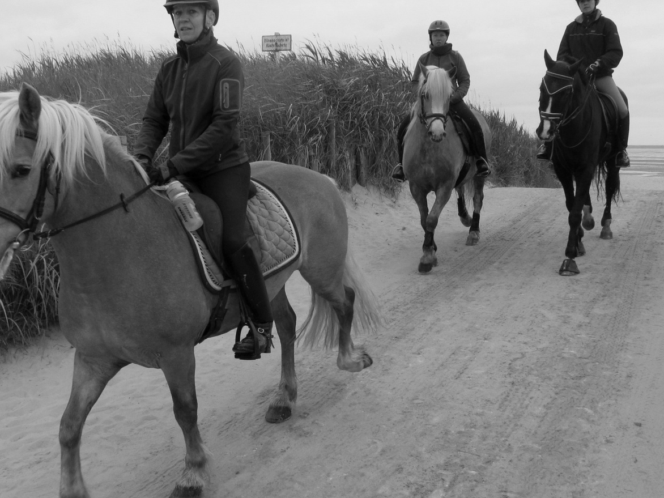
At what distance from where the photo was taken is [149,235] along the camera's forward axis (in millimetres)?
3229

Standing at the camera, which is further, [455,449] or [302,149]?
[302,149]

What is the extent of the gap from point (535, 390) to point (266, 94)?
20.8 ft

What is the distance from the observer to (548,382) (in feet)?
16.0

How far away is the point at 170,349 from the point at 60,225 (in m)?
0.81

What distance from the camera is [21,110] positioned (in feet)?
8.53

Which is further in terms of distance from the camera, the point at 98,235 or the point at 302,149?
the point at 302,149

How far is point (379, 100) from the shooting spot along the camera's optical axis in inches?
415

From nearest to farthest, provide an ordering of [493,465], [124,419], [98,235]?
1. [98,235]
2. [493,465]
3. [124,419]

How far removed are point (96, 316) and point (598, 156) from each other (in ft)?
22.6

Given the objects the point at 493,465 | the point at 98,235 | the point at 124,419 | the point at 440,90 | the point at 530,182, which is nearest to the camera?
the point at 98,235

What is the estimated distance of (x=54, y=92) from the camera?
946 centimetres

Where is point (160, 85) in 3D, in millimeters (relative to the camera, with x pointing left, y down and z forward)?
(1012, -963, 3814)

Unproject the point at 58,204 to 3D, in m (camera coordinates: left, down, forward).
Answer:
(1.22, -0.20, 2.88)

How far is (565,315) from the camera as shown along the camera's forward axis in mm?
6302

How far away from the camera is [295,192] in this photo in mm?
4493

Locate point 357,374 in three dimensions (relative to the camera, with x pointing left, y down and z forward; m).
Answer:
(-0.20, 1.02, 5.27)

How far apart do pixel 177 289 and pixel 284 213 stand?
1.10 meters

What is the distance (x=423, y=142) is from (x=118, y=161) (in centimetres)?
560

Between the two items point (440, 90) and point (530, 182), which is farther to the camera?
point (530, 182)

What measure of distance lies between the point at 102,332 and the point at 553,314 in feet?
15.1

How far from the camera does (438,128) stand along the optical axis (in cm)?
772

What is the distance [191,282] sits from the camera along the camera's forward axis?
3.35 m
